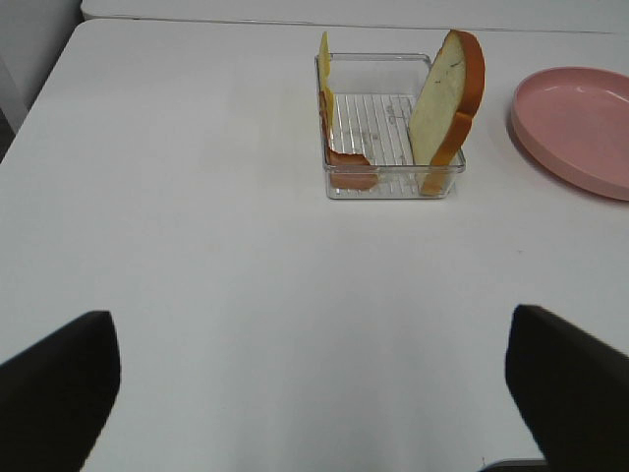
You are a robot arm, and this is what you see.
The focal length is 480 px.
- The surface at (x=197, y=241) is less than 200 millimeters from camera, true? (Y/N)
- N
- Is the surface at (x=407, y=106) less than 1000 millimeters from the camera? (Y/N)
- Y
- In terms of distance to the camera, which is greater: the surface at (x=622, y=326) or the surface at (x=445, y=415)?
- the surface at (x=622, y=326)
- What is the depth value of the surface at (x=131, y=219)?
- 447 millimeters
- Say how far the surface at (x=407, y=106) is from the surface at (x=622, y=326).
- 319 millimeters
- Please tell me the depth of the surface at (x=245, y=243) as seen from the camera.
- 436 millimeters
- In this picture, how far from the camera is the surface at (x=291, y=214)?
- 462 millimeters
